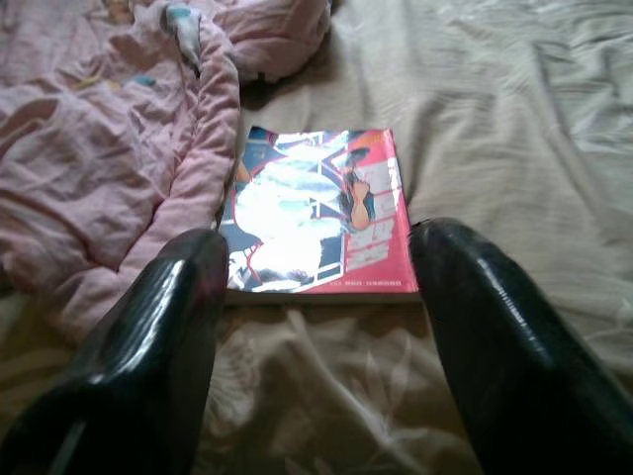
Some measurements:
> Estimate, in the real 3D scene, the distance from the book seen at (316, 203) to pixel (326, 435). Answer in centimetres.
about 17.5 centimetres
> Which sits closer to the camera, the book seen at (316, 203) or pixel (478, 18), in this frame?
the book seen at (316, 203)
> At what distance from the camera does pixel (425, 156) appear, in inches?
about 15.0 inches
